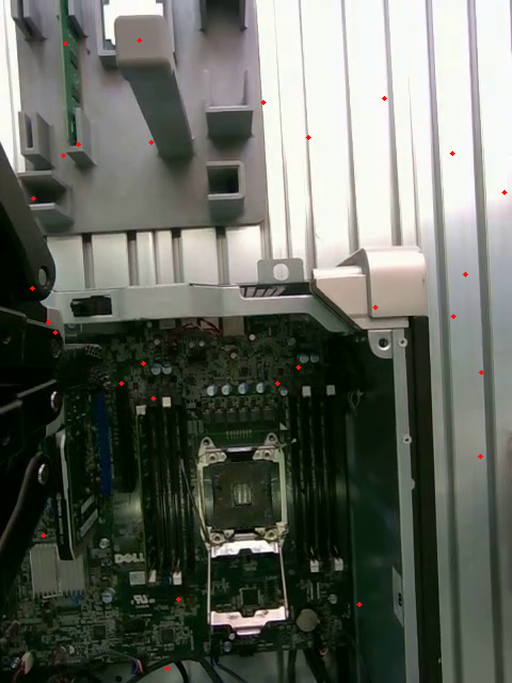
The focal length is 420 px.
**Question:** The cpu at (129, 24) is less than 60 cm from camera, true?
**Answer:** Yes.

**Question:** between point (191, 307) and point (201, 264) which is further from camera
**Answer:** Point (201, 264).

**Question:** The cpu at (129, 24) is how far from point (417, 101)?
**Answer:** Approximately 27.0 cm.

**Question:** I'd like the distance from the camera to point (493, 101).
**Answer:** Approximately 38.3 cm.

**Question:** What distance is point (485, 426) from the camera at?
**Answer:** Approximately 38.5 cm.

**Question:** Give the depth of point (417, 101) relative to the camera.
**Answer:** Approximately 38.2 cm.

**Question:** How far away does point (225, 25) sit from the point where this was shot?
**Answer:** Approximately 37.0 cm.

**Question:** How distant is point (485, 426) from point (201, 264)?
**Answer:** Approximately 29.8 cm.

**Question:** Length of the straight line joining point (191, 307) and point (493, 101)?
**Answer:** Approximately 36.7 cm.

